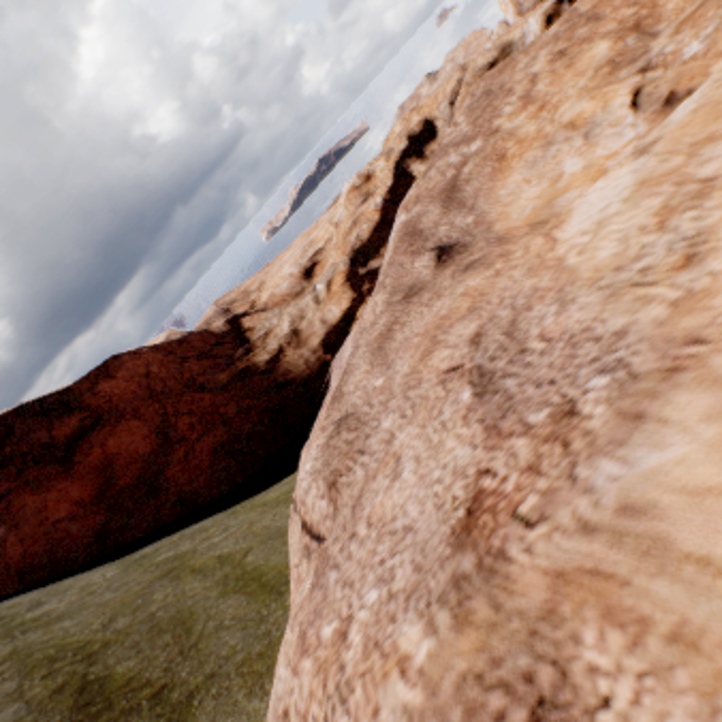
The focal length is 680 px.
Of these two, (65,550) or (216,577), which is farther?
(65,550)

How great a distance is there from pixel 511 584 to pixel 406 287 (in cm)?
1318

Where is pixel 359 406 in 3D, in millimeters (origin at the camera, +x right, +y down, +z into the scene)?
(-68, 930, 13718)

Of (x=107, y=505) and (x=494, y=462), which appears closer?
(x=494, y=462)

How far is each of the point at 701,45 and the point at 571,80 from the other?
497 cm

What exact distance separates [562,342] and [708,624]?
16.2 ft

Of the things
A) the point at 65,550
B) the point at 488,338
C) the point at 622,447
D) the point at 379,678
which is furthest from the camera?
the point at 65,550

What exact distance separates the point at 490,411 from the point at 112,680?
820cm

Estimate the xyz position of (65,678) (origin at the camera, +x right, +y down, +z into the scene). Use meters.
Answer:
(-5.44, 5.80, 12.20)

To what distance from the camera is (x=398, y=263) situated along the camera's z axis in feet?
65.7

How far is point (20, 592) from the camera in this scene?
20.6 metres

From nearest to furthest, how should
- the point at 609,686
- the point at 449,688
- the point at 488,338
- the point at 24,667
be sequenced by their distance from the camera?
the point at 609,686
the point at 449,688
the point at 488,338
the point at 24,667

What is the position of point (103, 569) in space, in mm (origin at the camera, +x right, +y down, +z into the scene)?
(-7640, 6152, 19735)

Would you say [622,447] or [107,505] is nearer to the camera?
[622,447]

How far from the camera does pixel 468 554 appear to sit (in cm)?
659

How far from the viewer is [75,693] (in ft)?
38.1

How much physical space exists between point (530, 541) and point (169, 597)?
1027cm

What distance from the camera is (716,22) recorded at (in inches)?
689

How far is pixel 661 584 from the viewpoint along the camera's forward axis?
16.6 ft

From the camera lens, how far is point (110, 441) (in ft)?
86.0

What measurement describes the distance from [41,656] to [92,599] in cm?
289

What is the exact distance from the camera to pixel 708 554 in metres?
5.06

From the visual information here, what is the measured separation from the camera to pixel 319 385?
2996cm
